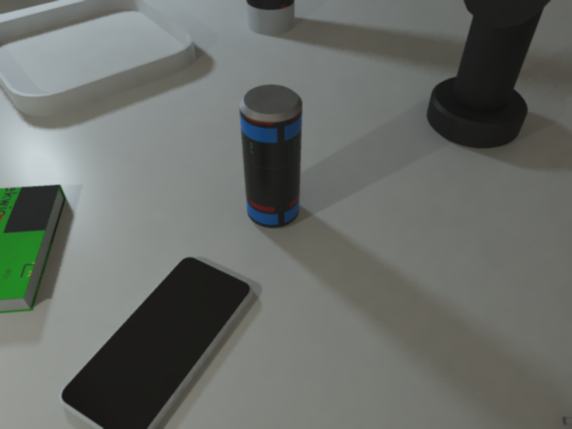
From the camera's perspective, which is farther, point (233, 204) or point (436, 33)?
point (436, 33)

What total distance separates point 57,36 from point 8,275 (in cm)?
48.8

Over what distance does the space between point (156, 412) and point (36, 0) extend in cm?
256.2

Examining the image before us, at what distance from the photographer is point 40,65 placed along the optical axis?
70.9 cm

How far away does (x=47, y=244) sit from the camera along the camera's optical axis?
1.547 ft

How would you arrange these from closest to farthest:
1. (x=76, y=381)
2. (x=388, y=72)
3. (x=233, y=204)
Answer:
(x=76, y=381) → (x=233, y=204) → (x=388, y=72)

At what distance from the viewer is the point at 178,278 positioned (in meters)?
0.439

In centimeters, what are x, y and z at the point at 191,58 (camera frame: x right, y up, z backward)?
(-13.5, 22.3, -71.2)

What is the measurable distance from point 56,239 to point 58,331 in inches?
4.23

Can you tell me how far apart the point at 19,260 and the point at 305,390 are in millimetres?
273

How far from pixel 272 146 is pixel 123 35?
48.6 cm

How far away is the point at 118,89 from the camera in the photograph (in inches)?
25.96

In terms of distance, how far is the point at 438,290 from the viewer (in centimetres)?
44.1

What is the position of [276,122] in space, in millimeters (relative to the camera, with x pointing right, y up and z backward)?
(-8, 74, -398)

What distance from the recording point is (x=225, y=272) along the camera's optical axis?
44.4 centimetres

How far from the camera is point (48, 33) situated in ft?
2.548

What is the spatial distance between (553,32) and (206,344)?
29.21 inches

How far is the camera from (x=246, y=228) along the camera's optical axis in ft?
1.617

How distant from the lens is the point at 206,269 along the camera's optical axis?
0.446 meters

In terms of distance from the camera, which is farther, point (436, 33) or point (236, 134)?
point (436, 33)

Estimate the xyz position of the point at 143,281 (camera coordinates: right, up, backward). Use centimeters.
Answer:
(-12.8, -6.0, -44.7)

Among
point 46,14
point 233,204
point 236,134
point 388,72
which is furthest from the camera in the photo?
point 46,14

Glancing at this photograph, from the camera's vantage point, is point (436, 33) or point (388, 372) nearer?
point (388, 372)
